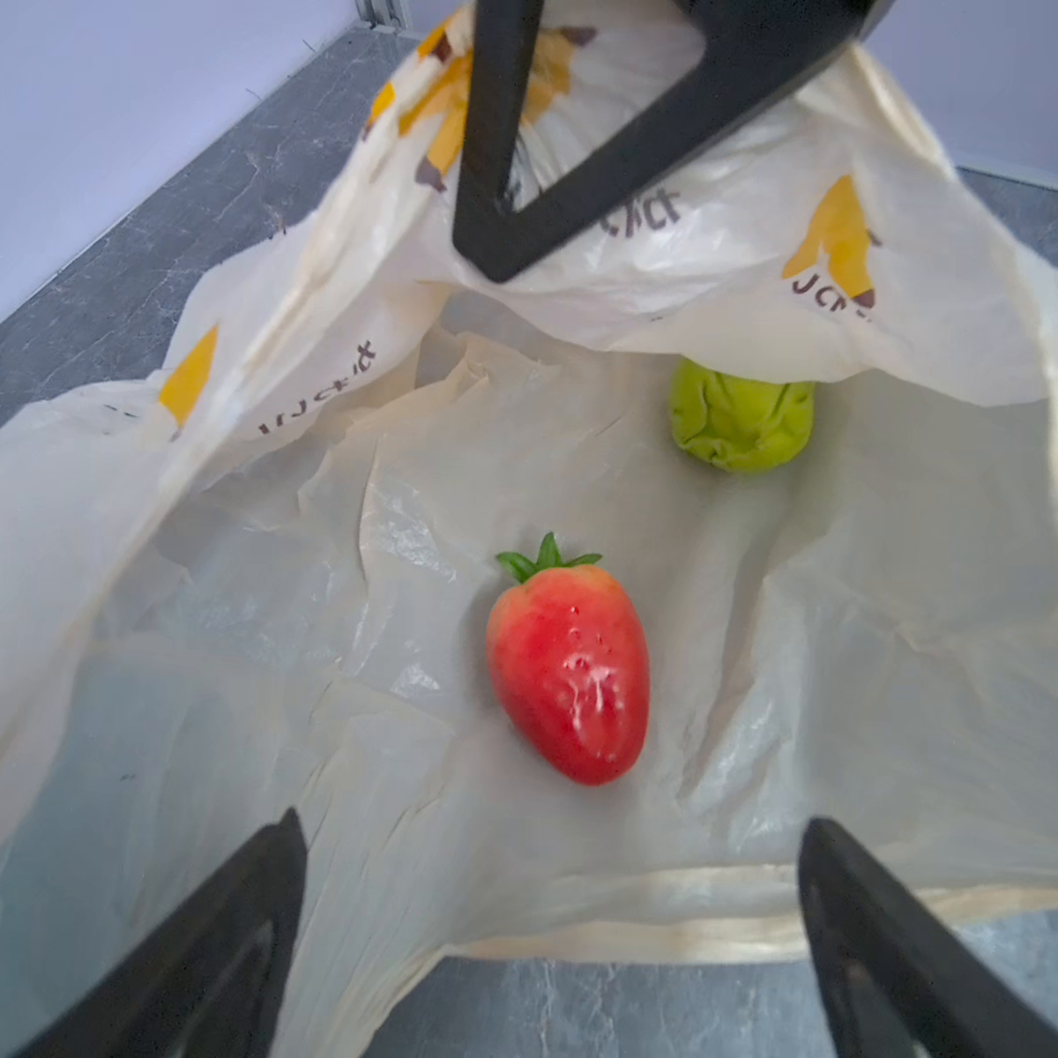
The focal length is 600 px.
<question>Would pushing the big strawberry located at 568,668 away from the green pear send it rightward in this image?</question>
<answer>no</answer>
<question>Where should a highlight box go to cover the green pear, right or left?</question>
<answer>right</answer>
